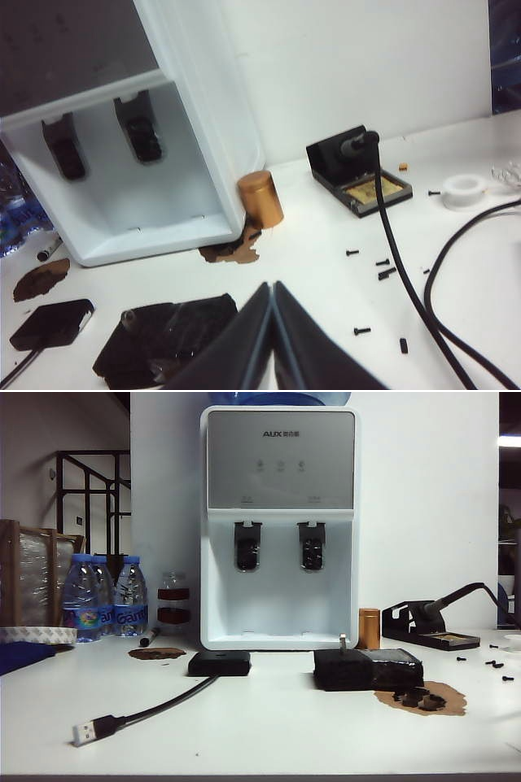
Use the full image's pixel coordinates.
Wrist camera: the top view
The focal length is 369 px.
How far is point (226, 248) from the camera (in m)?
0.461
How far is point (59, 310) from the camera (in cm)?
40.9
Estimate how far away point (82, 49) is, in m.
0.359
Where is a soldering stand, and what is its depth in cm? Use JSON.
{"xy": [358, 171], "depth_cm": 49.4}
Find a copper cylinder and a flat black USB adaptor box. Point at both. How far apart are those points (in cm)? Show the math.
Copper cylinder: pixel (261, 199), depth ≈ 46.1 cm
Flat black USB adaptor box: pixel (49, 323), depth ≈ 39.4 cm
Offset across the image ≈ 25.9 cm
Depth offset = 46.1 - 39.4 = 6.7 cm
Total distance = sqrt(offset across the image^2 + depth offset^2) = sqrt(25.9^2 + 6.7^2) = 26.8 cm
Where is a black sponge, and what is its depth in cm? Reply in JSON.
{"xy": [167, 333], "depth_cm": 31.2}
